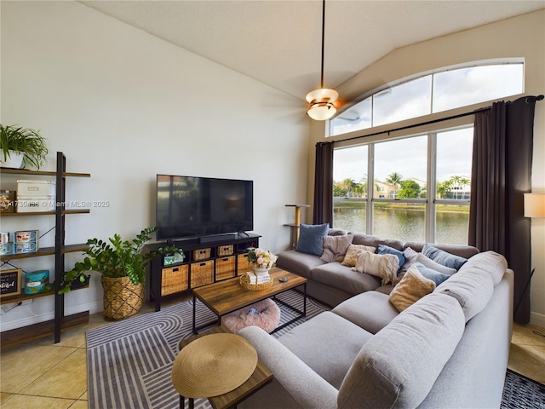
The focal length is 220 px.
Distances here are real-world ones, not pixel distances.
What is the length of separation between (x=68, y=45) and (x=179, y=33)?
46.8 inches

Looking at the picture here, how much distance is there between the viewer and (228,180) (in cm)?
323

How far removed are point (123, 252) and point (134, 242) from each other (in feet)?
0.70

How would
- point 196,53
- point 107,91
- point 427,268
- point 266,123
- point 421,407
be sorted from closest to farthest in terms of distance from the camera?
point 421,407
point 427,268
point 107,91
point 196,53
point 266,123

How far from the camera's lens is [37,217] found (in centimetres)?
216

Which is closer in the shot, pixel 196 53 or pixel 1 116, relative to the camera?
pixel 1 116

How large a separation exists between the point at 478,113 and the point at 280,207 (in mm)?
3022

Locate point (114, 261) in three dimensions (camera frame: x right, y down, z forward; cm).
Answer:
(-166, 60, 229)

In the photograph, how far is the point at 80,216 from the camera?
239 cm

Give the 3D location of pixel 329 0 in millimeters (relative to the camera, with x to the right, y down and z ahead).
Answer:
(607, -2188, 2338)

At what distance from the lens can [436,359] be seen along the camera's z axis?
721 millimetres

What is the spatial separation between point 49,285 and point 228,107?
304cm

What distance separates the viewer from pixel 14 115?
208 centimetres

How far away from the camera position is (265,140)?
392cm

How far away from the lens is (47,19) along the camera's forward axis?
220 cm

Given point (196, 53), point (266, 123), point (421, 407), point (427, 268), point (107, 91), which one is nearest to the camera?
point (421, 407)

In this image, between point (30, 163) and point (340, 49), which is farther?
point (340, 49)

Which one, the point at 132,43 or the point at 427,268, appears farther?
the point at 132,43

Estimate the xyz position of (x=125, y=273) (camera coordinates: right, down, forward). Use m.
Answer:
(-1.57, 0.74, 2.33)

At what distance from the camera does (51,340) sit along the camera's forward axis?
2.01m

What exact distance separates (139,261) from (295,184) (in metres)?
2.99

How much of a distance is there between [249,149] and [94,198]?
2.24 meters

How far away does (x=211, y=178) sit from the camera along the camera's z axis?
3.07 m
